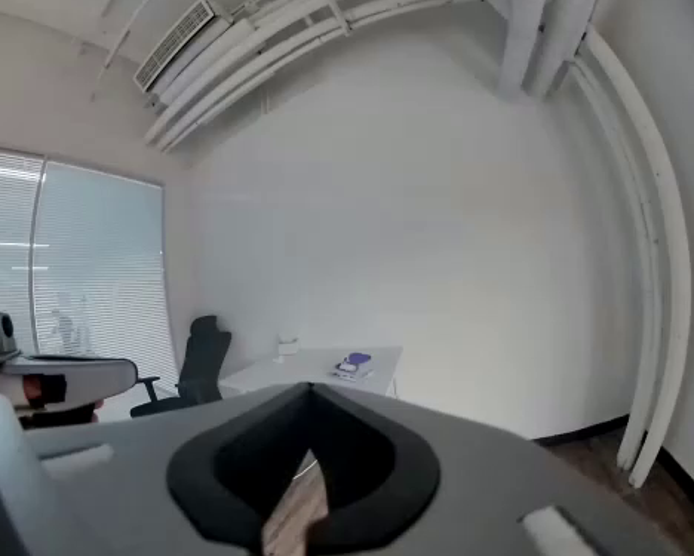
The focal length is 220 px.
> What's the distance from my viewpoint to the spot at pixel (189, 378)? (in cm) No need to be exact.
The depth is 136 centimeters.
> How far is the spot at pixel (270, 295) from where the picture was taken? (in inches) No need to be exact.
Maybe 58 inches.
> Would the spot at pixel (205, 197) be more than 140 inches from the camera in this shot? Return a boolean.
false
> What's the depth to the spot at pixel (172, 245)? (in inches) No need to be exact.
Depth: 65 inches.
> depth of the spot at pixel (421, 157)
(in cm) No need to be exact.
Approximately 114 centimeters.
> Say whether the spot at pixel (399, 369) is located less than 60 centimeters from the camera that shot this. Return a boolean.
false
